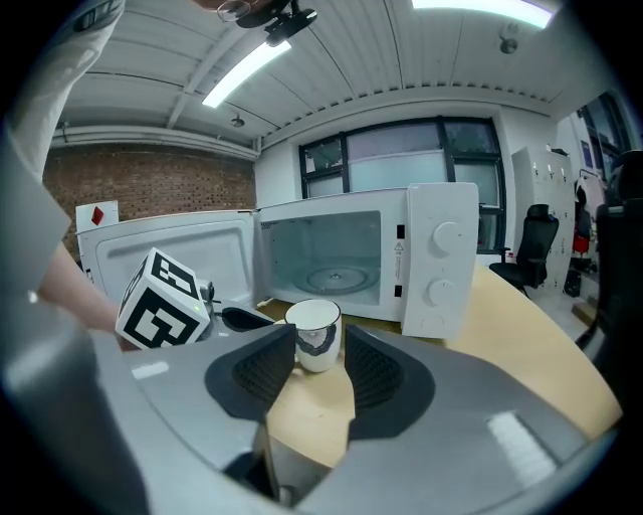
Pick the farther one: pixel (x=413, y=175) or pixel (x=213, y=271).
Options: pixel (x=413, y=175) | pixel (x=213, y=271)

pixel (x=413, y=175)

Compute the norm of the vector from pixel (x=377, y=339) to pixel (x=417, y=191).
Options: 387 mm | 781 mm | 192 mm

192 mm

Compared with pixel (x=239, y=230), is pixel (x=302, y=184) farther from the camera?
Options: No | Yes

Yes

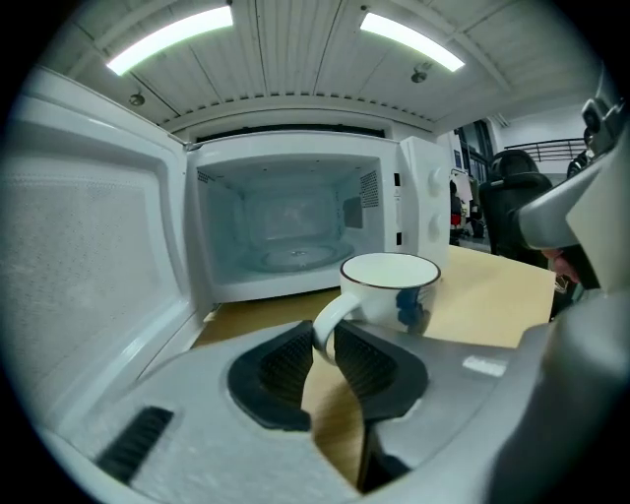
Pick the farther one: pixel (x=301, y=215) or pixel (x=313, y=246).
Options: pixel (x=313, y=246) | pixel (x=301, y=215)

pixel (x=301, y=215)

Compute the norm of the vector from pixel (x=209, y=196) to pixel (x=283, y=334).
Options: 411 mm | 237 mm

237 mm

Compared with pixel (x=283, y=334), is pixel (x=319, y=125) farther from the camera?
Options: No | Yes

Yes

